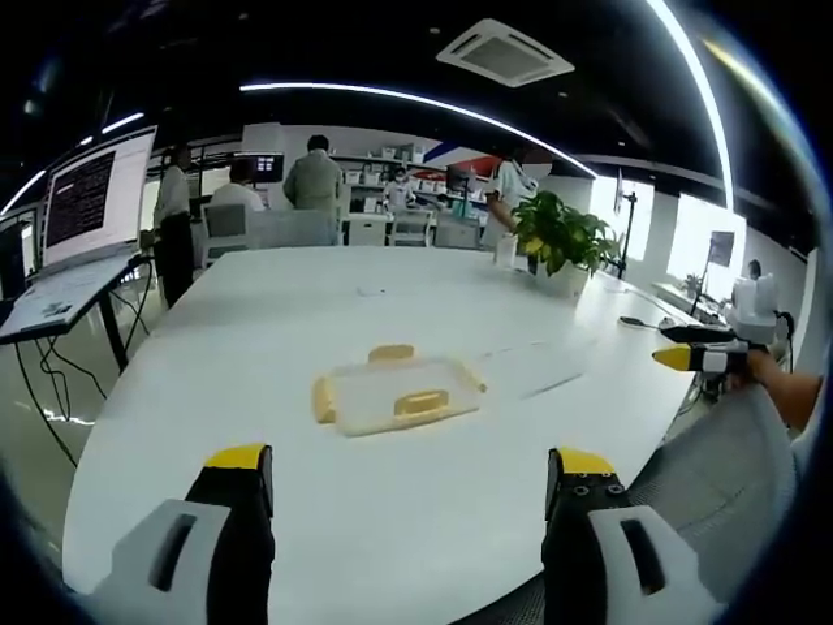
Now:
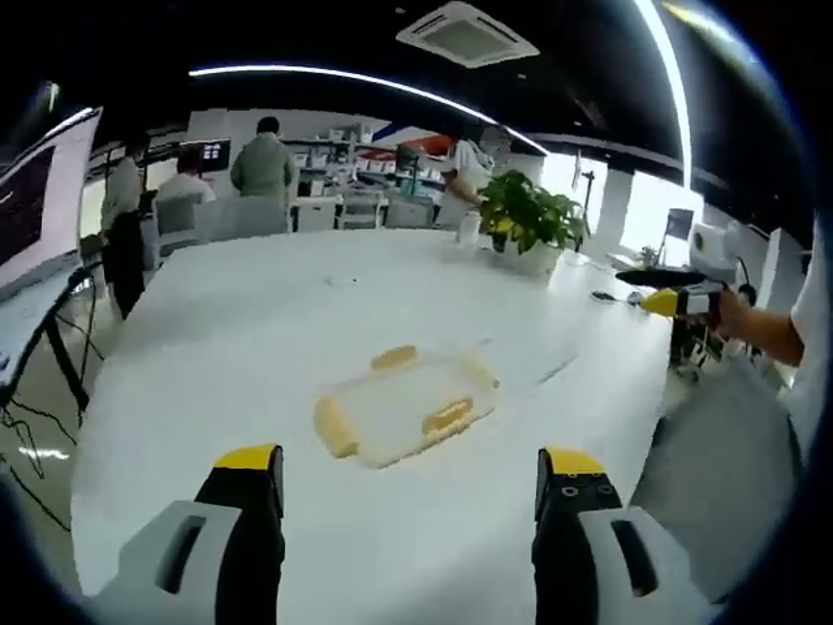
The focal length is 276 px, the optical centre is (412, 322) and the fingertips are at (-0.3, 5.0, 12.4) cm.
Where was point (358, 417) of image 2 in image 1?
[344, 394]
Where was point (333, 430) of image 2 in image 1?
[321, 402]
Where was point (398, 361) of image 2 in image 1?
[394, 357]
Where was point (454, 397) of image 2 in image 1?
[430, 388]
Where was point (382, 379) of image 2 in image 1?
[375, 371]
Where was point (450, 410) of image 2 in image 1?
[423, 398]
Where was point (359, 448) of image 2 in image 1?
[337, 418]
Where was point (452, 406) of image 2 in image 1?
[425, 395]
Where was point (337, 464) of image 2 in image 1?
[318, 428]
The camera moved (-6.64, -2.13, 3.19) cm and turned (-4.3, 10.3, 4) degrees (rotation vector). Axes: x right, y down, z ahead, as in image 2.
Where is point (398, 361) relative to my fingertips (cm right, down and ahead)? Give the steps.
In image 1: (394, 357)
Lens distortion: small
With the camera's turn undone = (394, 357) rotated by (4.3, -10.3, -4) degrees = (345, 340)
Disparity in x = 345 - 398 = -53 px
Pixels from centre = 345 - 412 = -67 px
Depth = (focal length · move right - pixels from centre · move ahead) / disparity = (276 · (-6.64) - (-67) · 3.19) / (-53) = (-1832.64 - (-213.73)) / (-53) = -1618.91 / (-53) = 30.5 cm
Right of the camera = (x - centre x) · depth / focal length = (398 - 412) · 30.5 / 276 = -1.5 cm
Down from the camera = (y - centre y) · depth / focal length = (361 - 322) · 30.5 / 276 = 4.3 cm
Offset = (right, down, depth) - fingertips = (-1.5, 4.3, 30.5) - (-0.3, 5.0, 12.4) = (-1.2, -0.7, 18.1) cm
Is that point where the fingertips would close? no
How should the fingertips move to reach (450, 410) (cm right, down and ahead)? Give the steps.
In image 1: (423, 398)
Lens distortion: small
With the camera's turn undone = (423, 398) rotated by (4.3, -10.3, -4) degrees = (378, 377)
Disparity in x = 378 - 450 = -72 px
Pixels from centre = 378 - 412 = -34 px
Depth = (focal length · move right - pixels from centre · move ahead) / disparity = (276 · (-6.64) - (-34) · 3.19) / (-72) = (-1832.64 - (-108.46)) / (-72) = -1724.18 / (-72) = 23.9 cm
Right of the camera ≈ 3.5 cm
Down from the camera ≈ 8.0 cm
Offset = (right, down, depth) - fingertips = (3.5, 8.0, 23.9) - (-0.3, 5.0, 12.4) = (3.8, 3.0, 11.5) cm
Is that point where the fingertips would close? no
